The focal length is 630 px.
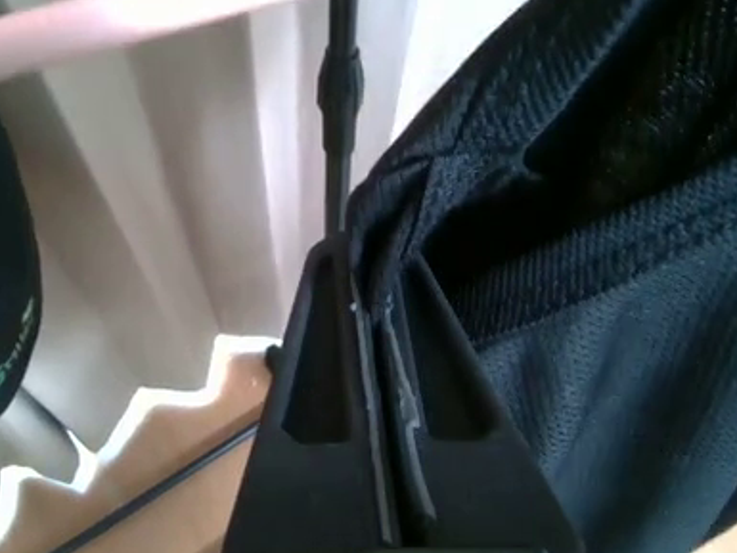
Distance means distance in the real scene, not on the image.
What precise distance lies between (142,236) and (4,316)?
1.030ft

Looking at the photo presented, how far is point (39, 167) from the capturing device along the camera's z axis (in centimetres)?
57.7

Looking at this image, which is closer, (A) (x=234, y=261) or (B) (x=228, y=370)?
(A) (x=234, y=261)

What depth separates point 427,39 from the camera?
2.471 ft

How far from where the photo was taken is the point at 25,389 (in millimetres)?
804

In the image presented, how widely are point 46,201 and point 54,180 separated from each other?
3.2cm

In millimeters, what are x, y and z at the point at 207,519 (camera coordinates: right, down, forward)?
(-273, 411, 1032)

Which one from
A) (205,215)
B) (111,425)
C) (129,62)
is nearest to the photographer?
(129,62)

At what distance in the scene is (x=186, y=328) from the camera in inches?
37.42

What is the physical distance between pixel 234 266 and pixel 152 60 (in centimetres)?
37.3

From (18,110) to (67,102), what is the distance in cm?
4.2

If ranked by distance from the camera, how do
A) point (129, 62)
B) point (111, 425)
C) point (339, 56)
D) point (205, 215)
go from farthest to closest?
point (111, 425), point (205, 215), point (129, 62), point (339, 56)

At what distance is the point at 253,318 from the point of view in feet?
3.412

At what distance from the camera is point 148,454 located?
108.8 centimetres

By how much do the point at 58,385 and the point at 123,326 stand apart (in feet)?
0.420

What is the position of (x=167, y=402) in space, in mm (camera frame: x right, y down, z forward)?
(-378, 236, 1139)

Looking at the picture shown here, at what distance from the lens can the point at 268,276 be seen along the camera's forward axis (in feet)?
3.141

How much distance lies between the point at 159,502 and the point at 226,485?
0.117 meters

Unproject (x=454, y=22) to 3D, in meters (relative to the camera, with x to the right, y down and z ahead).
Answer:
(0.101, -0.304, 0.757)

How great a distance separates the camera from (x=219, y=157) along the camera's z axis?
69.9 cm

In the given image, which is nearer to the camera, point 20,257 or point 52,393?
point 20,257

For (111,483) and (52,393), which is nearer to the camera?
(52,393)

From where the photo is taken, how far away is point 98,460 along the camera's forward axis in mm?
1061
